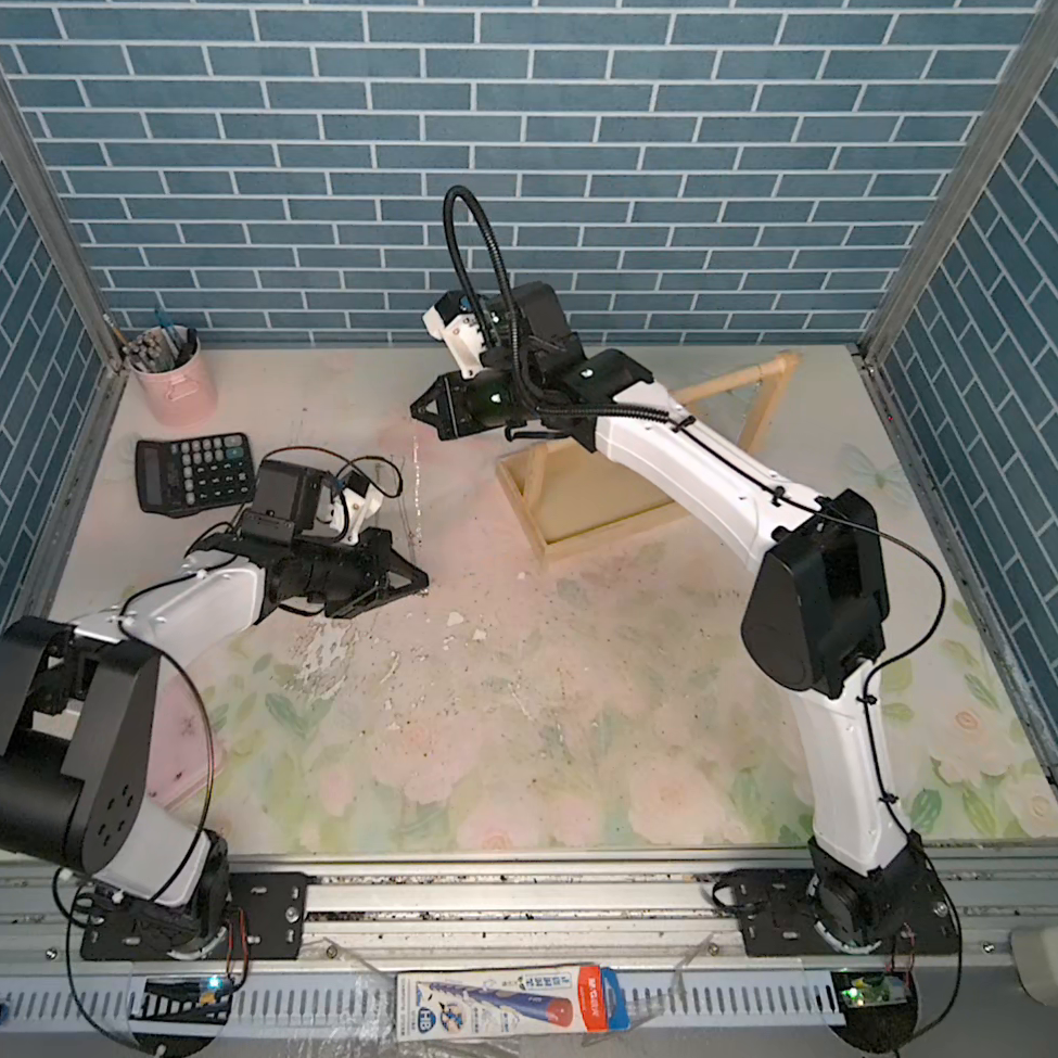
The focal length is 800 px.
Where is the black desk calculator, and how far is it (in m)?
(177, 475), 1.051 m
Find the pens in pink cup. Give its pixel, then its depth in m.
(168, 345), 1.088 m
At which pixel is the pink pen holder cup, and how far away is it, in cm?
(183, 395), 107.1 cm
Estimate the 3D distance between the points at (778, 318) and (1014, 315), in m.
0.324
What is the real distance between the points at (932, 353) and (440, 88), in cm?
77.8
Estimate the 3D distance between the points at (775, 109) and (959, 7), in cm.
20.6
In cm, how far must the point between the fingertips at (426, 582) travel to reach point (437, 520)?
17.3
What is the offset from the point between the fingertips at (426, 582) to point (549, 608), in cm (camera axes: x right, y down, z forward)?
14.4, 4.9, 8.7
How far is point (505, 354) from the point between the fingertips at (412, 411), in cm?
18.2
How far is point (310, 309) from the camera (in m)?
1.217
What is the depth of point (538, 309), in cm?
70.8
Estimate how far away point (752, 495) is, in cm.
57.6
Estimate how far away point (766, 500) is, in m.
0.573
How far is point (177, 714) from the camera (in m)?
0.852
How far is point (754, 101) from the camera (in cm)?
96.2
